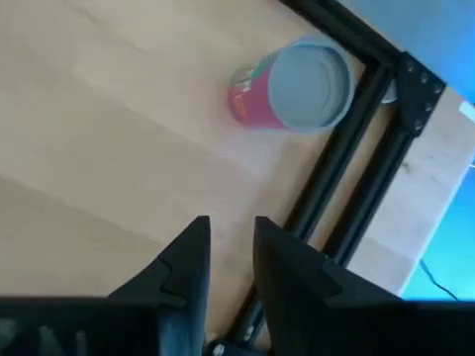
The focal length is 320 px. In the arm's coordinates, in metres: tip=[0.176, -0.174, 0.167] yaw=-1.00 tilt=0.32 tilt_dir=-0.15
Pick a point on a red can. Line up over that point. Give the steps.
Red can: at (293, 88)
Where the gripper would land: (170, 173)
Gap right in the picture ≈ 0.074 m
Gap up in the picture ≈ 0.065 m
Picture right, in the arm's axes = (cos(yaw), sin(yaw)) = (cos(-1.00), sin(-1.00)) = (0.540, -0.841)
Picture up, in the arm's axes = (-sin(yaw), cos(yaw)) = (0.841, 0.540)
Move = gap right × picture right + gap up × picture up = 0.074 × (0.540, -0.841) + 0.065 × (0.841, 0.540) = (0.095, -0.027) m
New position = tip + move = (0.176, -0.174) + (0.095, -0.027) = (0.271, -0.201) m
Distance to move = √(0.095² + (-0.027)²) = 0.099 m
Already lined up (within 0.02 m)? 0.099 ≥ 0.02, so no
